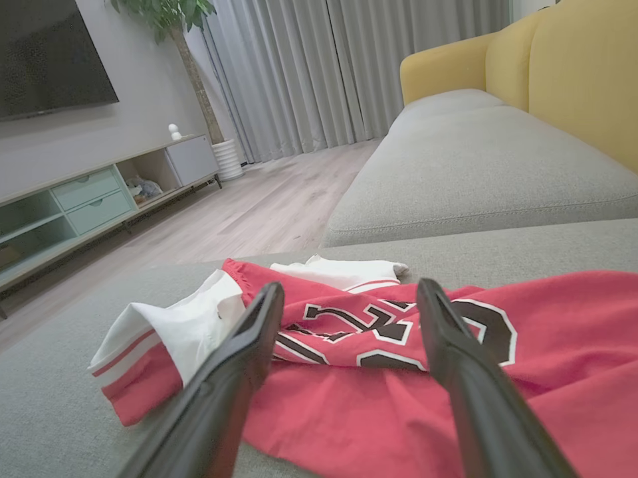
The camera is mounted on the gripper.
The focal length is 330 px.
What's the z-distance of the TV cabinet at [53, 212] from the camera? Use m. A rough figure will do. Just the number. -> 1.89
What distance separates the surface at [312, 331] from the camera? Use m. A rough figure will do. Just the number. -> 0.23
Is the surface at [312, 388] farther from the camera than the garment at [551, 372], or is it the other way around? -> surface at [312, 388]
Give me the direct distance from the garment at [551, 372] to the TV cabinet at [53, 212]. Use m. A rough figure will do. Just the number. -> 2.34
